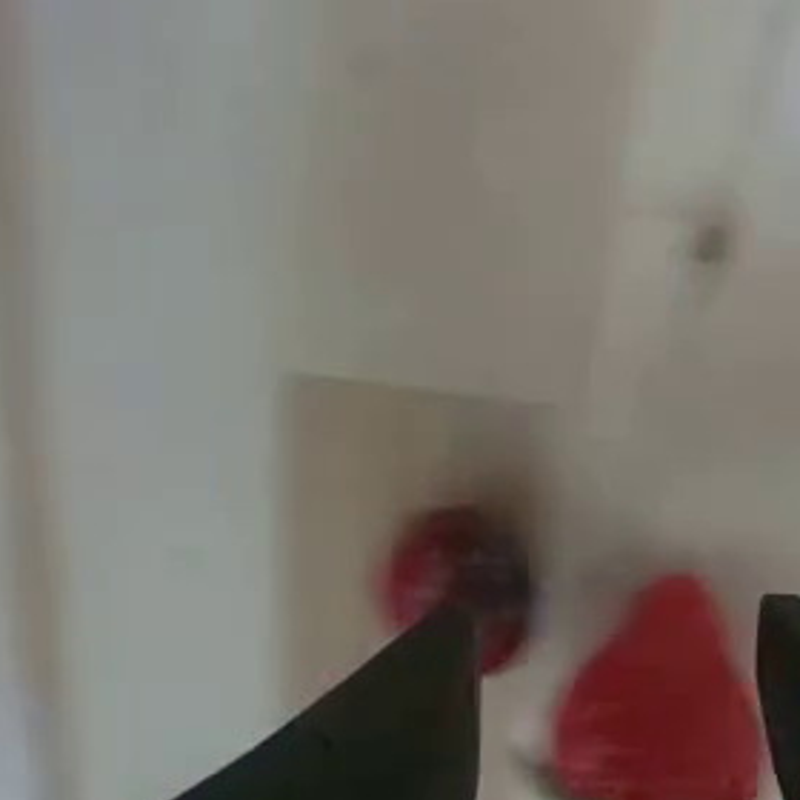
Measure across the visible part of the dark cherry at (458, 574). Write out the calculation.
Actual size ≈ 2.2 cm
Endpoints: (393, 546), (529, 605)
Size in the image = √((529 - 393)² + (605 - 546)²) = 148 px
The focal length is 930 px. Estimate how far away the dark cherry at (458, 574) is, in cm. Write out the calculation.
Depth = focal length · actual size / size in the image = 930 · 2.2 / 148 = 13.8 cm
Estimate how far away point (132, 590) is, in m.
0.147
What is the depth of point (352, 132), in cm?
11.7
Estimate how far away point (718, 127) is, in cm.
11.4
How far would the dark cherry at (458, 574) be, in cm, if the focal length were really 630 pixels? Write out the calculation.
Depth = focal length · actual size / size in the image = 630 · 2.2 / 148 = 9.4 cm
